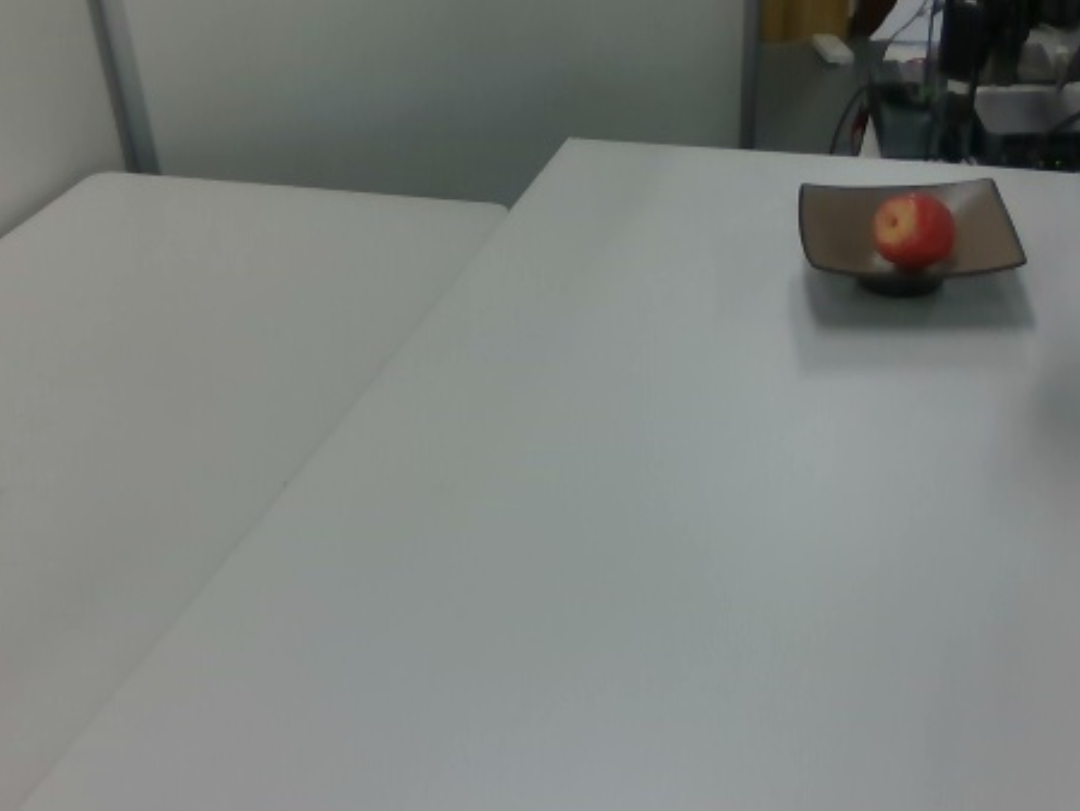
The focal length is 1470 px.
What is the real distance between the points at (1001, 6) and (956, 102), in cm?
8.0
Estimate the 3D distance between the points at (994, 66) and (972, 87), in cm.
9.6
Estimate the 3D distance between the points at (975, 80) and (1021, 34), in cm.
9.2
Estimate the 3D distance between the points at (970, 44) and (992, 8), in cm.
3.7
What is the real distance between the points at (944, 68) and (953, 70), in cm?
0.8
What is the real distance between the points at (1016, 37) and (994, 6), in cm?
9.7
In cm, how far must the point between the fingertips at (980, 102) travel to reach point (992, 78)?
4.5
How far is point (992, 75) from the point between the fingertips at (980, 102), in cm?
4.5
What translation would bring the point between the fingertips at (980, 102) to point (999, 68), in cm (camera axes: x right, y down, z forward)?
2.3, -3.5, 1.9
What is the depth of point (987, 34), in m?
1.203
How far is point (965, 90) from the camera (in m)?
1.207
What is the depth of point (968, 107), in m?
1.221
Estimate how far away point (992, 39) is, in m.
1.191
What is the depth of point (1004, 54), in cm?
127.3
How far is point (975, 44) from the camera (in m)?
1.170
